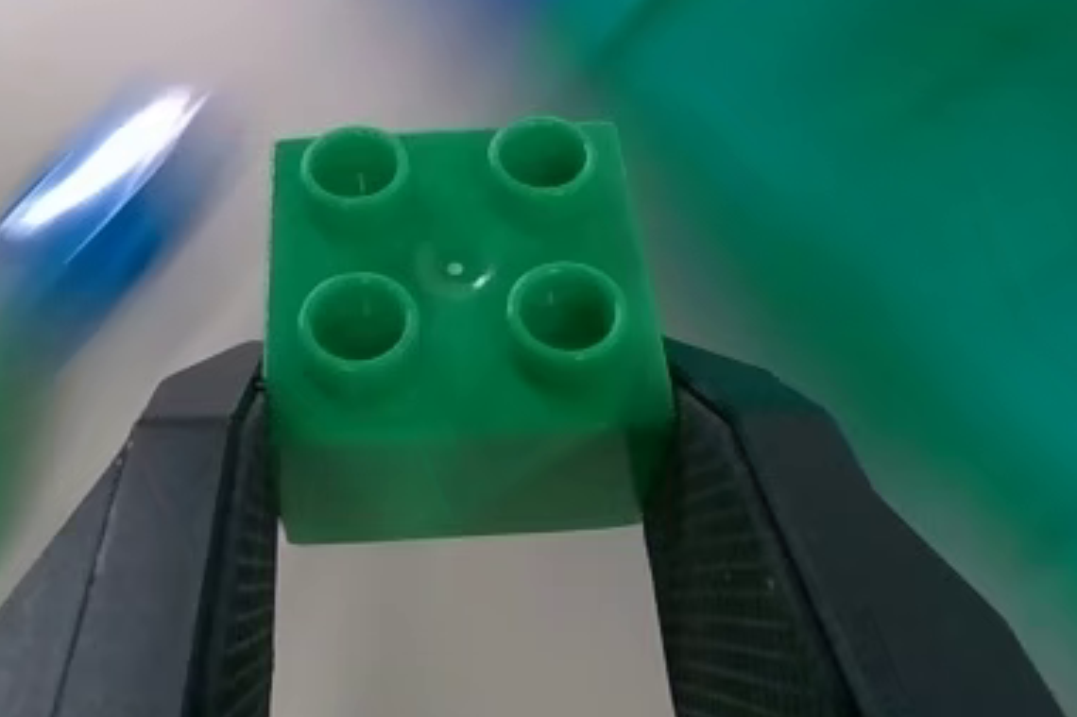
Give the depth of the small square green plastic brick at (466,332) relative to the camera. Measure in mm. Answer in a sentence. From the viewpoint of this photo, the small square green plastic brick at (466,332) is 89 millimetres away.
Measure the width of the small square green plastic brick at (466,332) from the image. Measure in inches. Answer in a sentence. The small square green plastic brick at (466,332) measures 1.2 inches across.
